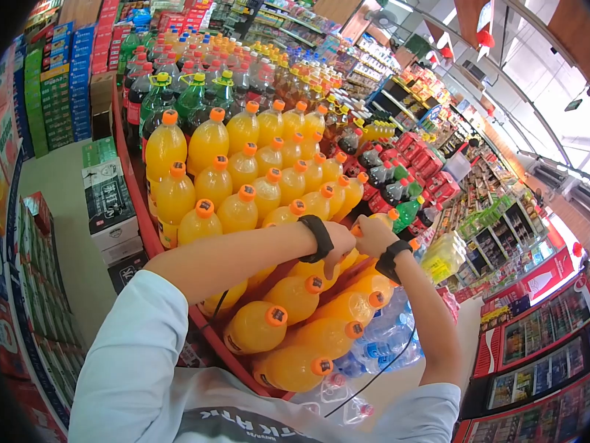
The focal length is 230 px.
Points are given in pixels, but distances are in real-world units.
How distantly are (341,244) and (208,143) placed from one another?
0.33 m

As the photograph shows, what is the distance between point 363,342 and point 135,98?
0.93 meters

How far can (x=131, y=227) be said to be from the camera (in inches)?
24.77

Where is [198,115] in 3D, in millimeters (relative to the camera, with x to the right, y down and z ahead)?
(-244, -261, 480)

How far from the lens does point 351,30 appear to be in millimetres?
2248

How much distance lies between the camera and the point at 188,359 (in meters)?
0.60

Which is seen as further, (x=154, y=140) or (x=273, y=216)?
(x=273, y=216)

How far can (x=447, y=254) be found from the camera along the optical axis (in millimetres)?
660

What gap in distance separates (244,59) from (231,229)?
0.68 metres

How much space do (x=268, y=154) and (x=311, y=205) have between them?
169mm

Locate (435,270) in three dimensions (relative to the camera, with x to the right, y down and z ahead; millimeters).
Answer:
(506, 182, 696)

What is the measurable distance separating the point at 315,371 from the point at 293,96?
1057 millimetres

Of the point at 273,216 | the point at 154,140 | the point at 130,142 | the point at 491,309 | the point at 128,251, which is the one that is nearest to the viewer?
the point at 154,140

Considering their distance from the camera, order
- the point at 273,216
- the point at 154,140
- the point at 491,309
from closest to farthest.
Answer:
the point at 154,140 < the point at 273,216 < the point at 491,309

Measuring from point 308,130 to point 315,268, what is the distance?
432 mm

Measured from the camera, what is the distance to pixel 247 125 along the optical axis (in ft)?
1.67

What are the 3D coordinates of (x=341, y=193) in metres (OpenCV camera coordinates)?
(0.124, -0.075, 0.599)

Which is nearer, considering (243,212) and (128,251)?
(243,212)

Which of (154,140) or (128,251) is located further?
(128,251)

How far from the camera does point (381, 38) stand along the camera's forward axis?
5897mm

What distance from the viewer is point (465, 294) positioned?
2.04 meters

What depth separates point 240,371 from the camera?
404 millimetres

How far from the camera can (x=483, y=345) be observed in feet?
6.24
